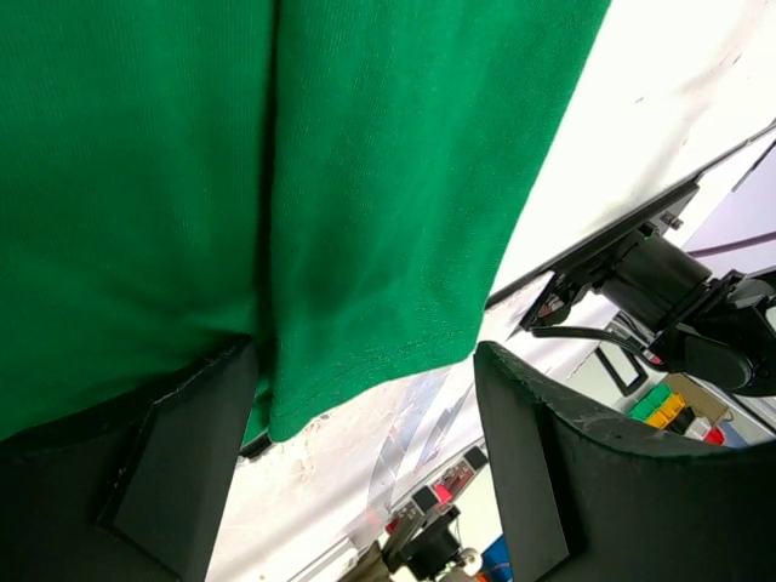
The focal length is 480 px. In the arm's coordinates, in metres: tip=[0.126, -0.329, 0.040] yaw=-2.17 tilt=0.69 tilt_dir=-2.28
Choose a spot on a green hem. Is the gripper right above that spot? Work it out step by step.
Green hem: pixel (376, 371)
Where the gripper would land: (331, 315)
Error right in the picture ≈ 0.013 m
Error up in the picture ≈ -0.049 m
Picture right, in the arm's axes = (cos(yaw), sin(yaw)) = (cos(-2.17), sin(-2.17)) = (-0.564, -0.826)
Picture up, in the arm's axes = (-sin(yaw), cos(yaw)) = (0.826, -0.564)
Move = error right · picture right + error up · picture up = 0.013 · (-0.564, -0.826) + (-0.049) · (0.826, -0.564) = (-0.048, 0.017) m
Goal = tip + move = (0.126, -0.329) + (-0.048, 0.017) = (0.078, -0.312) m
Length of the move = √((-0.048)² + 0.017²) = 0.051 m
Lined up (within 0.02 m)? 0.051 ≥ 0.02, so no
